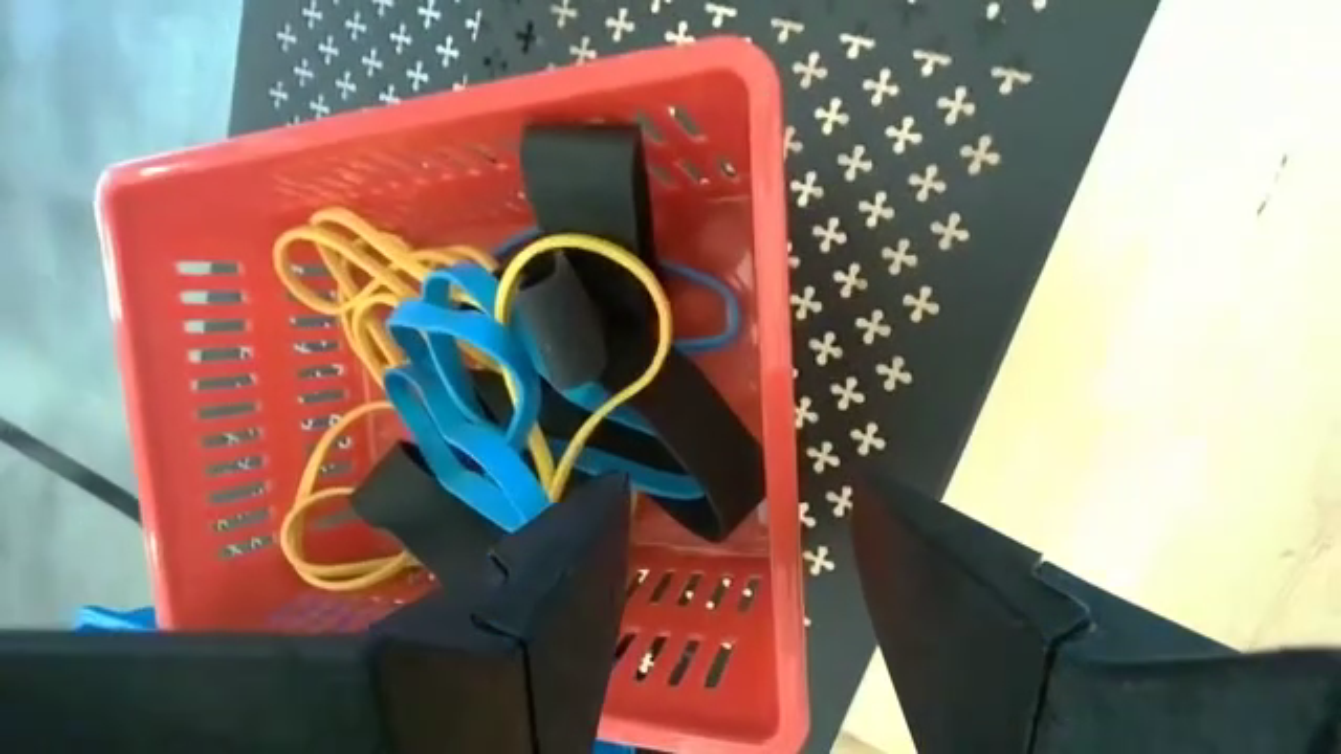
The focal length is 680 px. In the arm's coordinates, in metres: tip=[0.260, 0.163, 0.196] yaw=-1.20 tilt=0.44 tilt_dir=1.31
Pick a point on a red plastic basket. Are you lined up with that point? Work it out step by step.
Red plastic basket: at (239, 365)
Going straight down, the gripper lands at: (801, 444)
Gap right in the image ≈ -0.128 m
Gap up in the image ≈ 0.020 m
Image right, in the arm's axes = (cos(yaw), sin(yaw)) = (cos(-1.20), sin(-1.20)) = (0.362, -0.932)
Image up, in the arm's axes = (-sin(yaw), cos(yaw)) = (0.932, 0.362)
Move = gap right × image right + gap up × image up = -0.128 × (0.362, -0.932) + 0.020 × (0.932, 0.362) = (-0.028, 0.127) m
Target = tip + move = (0.260, 0.163) + (-0.028, 0.127) = (0.232, 0.290) m
Length of the move = √((-0.028)² + 0.127²) = 0.130 m
Lined up (within 0.02 m)? 0.130 ≥ 0.02, so no
